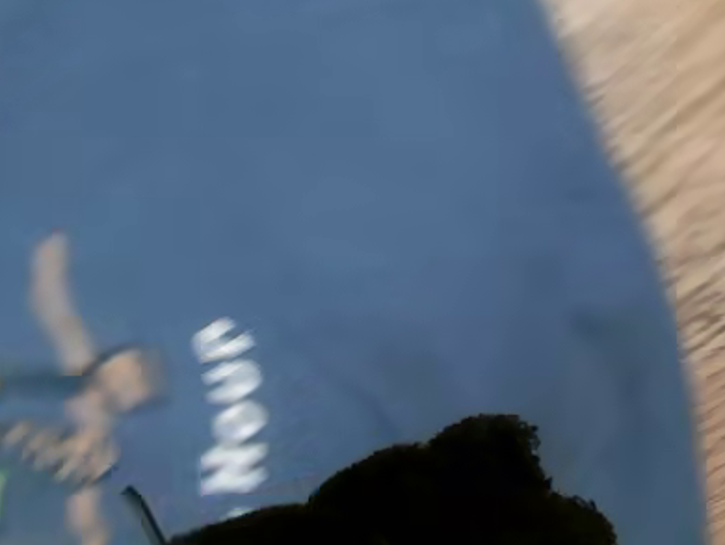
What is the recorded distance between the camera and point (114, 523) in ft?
0.532

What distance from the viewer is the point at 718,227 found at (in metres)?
0.137

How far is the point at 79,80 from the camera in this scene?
166mm

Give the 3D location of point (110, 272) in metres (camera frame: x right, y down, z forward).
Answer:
(-0.064, 0.000, 0.163)

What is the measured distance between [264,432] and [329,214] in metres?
0.054

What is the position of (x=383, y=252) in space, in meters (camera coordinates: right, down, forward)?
(0.005, -0.005, 0.150)

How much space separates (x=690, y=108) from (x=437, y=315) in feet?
0.240

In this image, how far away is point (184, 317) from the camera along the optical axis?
0.160m

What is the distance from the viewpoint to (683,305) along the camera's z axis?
13.9 centimetres

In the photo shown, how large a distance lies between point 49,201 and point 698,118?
0.522 ft

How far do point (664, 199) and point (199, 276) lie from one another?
112 mm

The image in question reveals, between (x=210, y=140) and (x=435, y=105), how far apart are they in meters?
0.058

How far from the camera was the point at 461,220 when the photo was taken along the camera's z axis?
0.145m

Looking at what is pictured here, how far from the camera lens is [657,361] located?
14.0 cm

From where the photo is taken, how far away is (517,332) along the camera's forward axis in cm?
14.1

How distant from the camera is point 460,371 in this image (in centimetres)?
14.2

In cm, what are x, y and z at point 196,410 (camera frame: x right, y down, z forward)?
(-4.0, 3.3, 15.8)
